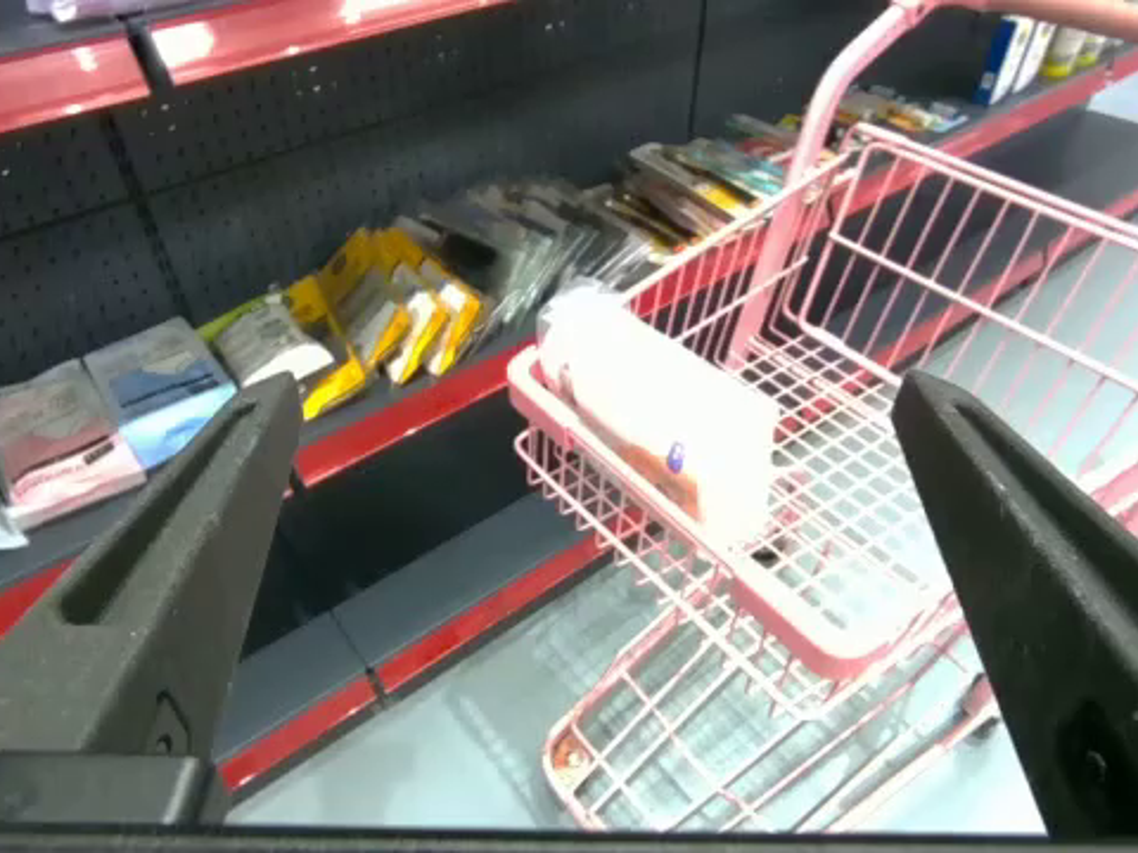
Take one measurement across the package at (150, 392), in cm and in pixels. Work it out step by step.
Physical size ≈ 11.6 cm
Endpoints: (115, 416), (207, 354)
Apparent size = √((207 − 115)² + (416 − 354)²) = 111 px
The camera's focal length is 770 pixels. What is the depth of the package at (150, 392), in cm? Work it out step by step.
Distance from the camera = focal length × physical size / apparent size = 770 × 11.6 / 111 = 80.5 cm
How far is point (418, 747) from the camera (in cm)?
110.3
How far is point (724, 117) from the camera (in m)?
1.250
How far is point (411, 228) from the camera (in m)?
0.994
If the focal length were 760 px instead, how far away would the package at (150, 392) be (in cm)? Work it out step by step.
Distance from the camera = focal length × physical size / apparent size = 760 × 11.6 / 111 = 79.4 cm
